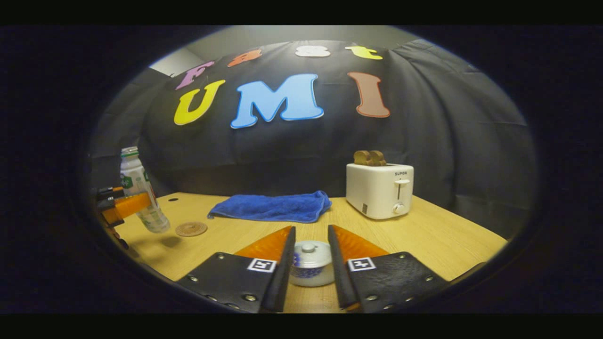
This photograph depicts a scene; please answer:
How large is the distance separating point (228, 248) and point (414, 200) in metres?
0.609

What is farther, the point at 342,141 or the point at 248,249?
the point at 342,141

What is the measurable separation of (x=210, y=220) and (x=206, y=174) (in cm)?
35.8

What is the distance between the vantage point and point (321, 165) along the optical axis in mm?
503

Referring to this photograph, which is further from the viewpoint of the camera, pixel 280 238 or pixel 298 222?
pixel 298 222

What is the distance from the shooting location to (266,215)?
0.371 metres

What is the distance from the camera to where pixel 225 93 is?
46.4cm

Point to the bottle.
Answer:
(133, 171)

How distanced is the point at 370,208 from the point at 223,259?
34.5cm

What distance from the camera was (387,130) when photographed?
1.452 ft

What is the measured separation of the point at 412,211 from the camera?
327 millimetres

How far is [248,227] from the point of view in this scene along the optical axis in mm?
310

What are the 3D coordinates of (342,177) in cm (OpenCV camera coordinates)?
(14.8, -1.5, 50.7)

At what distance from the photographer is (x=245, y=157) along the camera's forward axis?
0.521 m

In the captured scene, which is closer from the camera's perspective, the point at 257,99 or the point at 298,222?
the point at 298,222

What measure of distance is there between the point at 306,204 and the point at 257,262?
1.152ft

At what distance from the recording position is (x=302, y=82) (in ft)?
1.403

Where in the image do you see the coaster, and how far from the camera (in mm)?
(191, 229), 251 mm

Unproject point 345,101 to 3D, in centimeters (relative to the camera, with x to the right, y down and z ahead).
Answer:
(16.2, -33.6, 43.5)

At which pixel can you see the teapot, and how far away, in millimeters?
(311, 269), 108 millimeters
